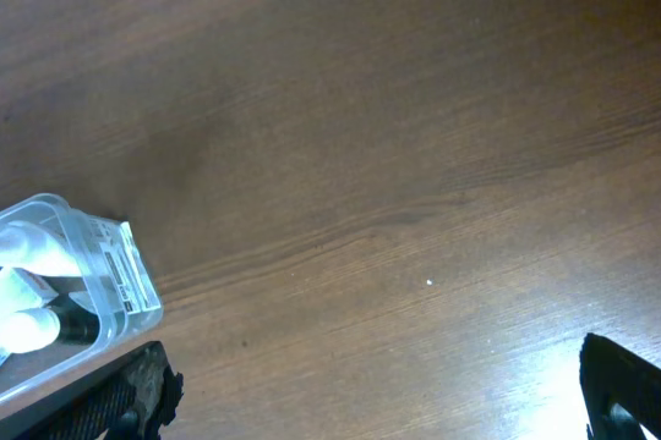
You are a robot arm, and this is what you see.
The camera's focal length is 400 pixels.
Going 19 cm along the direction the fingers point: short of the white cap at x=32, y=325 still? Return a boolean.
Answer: false
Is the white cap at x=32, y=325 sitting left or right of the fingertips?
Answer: left
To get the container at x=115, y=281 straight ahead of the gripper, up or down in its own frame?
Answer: down
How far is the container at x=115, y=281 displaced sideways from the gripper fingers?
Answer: left: 20.7 cm
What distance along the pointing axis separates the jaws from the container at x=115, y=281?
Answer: 20.8 cm
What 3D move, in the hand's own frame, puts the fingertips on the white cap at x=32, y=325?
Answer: left: 23.5 cm / down: 11.6 cm / forward: 15.1 cm
